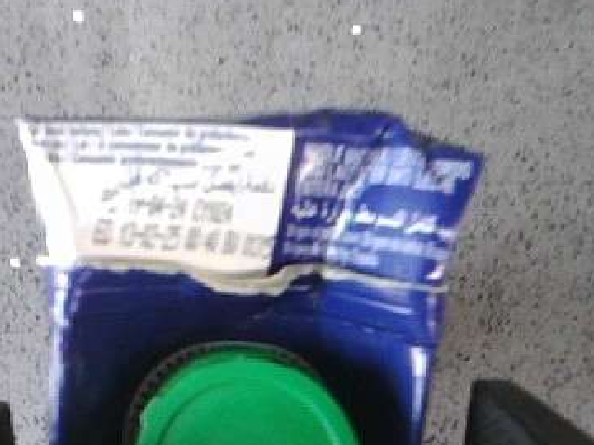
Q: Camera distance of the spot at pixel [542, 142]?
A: The depth is 35.6 cm.
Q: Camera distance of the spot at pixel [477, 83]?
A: The depth is 35.9 cm.
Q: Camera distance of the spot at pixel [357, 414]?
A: The depth is 12.1 cm.
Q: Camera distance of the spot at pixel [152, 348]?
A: The depth is 11.6 cm.
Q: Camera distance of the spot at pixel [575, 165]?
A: The depth is 35.5 cm.
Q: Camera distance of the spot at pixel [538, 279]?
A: The depth is 33.8 cm.
